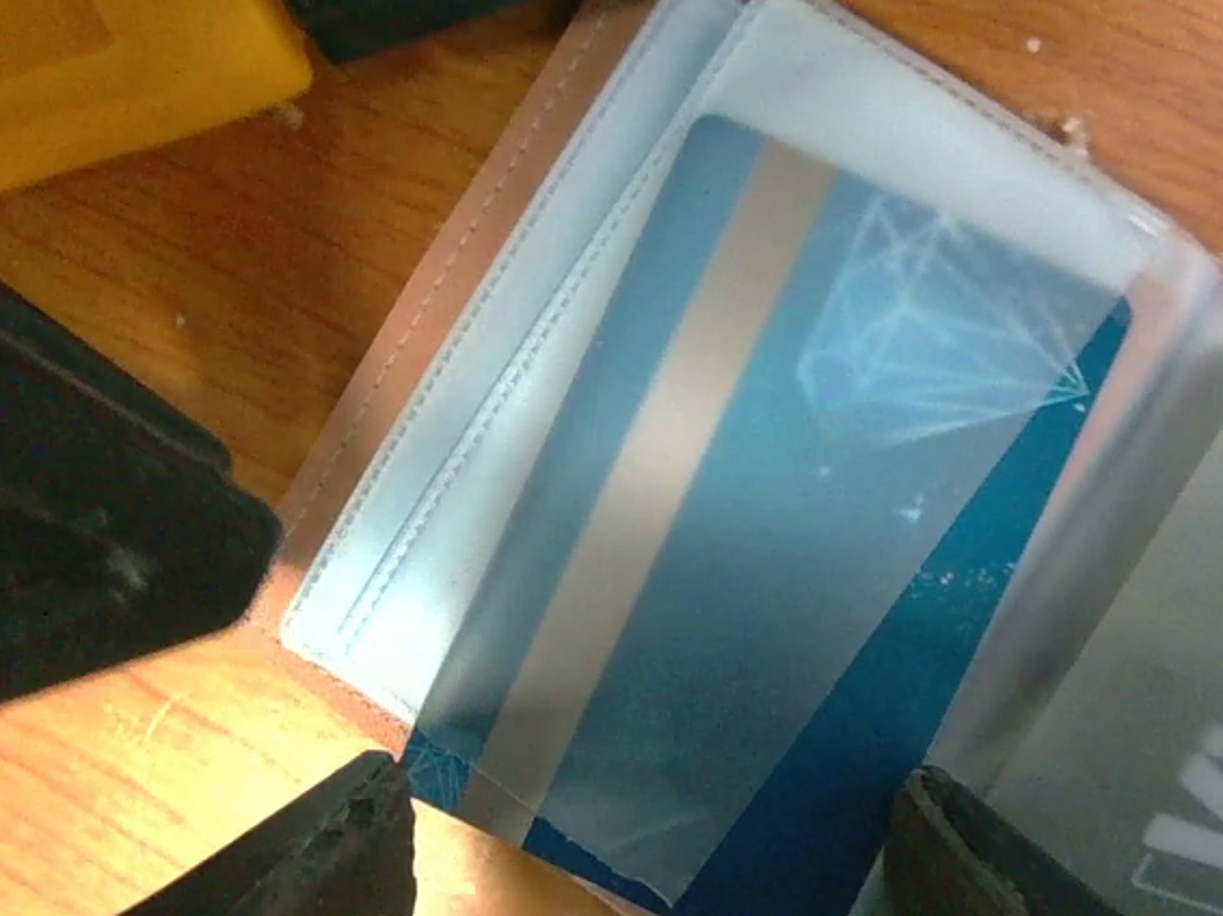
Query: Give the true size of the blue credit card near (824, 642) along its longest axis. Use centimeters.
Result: Looks like 8.5 centimeters.
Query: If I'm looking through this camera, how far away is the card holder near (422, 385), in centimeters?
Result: Close to 10.4 centimeters.
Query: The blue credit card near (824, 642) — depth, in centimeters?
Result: Its depth is about 9.4 centimeters.
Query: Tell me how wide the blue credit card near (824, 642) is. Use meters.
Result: It's about 0.053 meters across.
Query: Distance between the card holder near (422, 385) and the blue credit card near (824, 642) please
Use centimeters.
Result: ~5.7 centimeters
